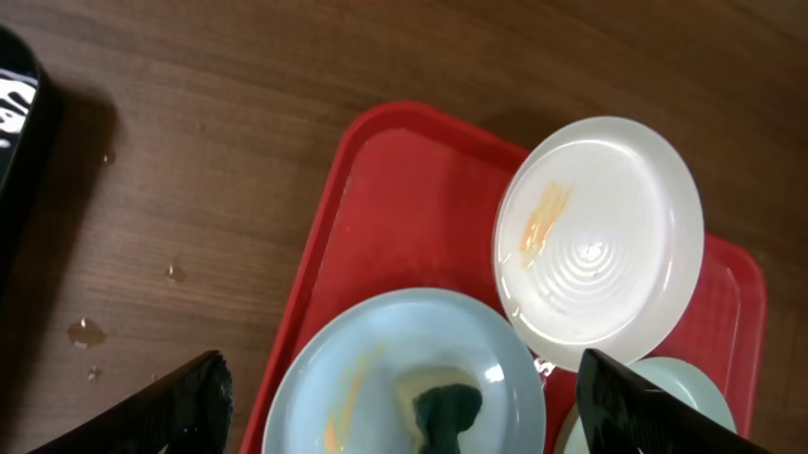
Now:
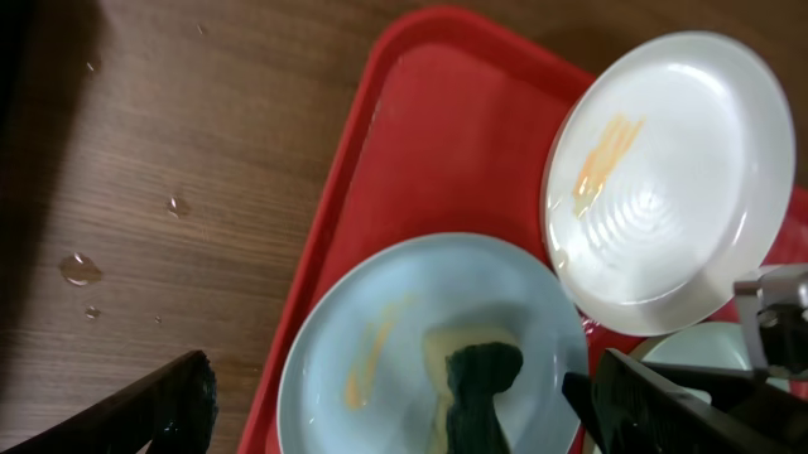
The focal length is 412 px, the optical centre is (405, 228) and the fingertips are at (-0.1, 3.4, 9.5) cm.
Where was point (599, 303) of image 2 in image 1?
[551, 345]
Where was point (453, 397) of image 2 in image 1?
[423, 437]
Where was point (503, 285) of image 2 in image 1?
[462, 333]
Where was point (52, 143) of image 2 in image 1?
[68, 223]
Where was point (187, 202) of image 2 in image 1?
[183, 269]
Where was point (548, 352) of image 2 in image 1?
[505, 393]
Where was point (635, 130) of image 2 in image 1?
[568, 193]
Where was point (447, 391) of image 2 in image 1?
[417, 431]
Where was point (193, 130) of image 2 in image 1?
[190, 208]
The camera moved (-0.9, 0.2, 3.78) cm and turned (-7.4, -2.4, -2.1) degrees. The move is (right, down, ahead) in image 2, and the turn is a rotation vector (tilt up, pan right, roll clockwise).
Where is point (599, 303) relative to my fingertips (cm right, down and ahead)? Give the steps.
Same point in image 1: (551, 345)
Lens distortion: small
Corrected for the turn = (551, 345) rotated by (7.4, 2.4, 2.1) degrees = (563, 296)
Disparity in x = 563 − 599 = -36 px
Pixels from centre = 563 − 405 = 158 px
Depth = (focal length × move right − pixels from centre × move ahead) ÷ disparity = (412 × (-0.9) − 158 × 3.78) ÷ (-36) = (-370.8 − 597.24) ÷ (-36) = -968.04 ÷ (-36) = 26.9 cm
Right of the camera = (x − centre x) × depth ÷ focal length = (599 − 405) × 26.9 ÷ 412 = 12.7 cm
Down from the camera = (y − centre y) × depth ÷ focal length = (303 − 228) × 26.9 ÷ 412 = 4.9 cm
Offset = (right, down, depth) − fingertips = (12.7, 4.9, 26.9) − (-0.1, 3.4, 9.5) = (12.8, 1.5, 17.4) cm
Is that point where the fingertips would close? no
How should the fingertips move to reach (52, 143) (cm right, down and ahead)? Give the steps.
Same point in image 1: (68, 223)
Lens distortion: small
Corrected for the turn = (68, 223) rotated by (7.4, 2.4, 2.1) degrees = (94, 159)
Disparity in x = 94 − 52 = 42 px
Pixels from centre = 94 − 405 = -311 px
Depth = (focal length × move right − pixels from centre × move ahead) ÷ disparity = (412 × (-0.9) − (-311) × 3.78) ÷ 42 = (-370.8 − (-1175.58)) ÷ 42 = 804.78 ÷ 42 = 19.2 cm
Right of the camera ≈ -16.7 cm
Down from the camera ≈ -4.1 cm
Offset = (right, down, depth) − fingertips = (-16.7, -4.1, 19.2) − (-0.1, 3.4, 9.5) = (-16.6, -7.5, 9.7) cm
Is that point where the fingertips would close? no
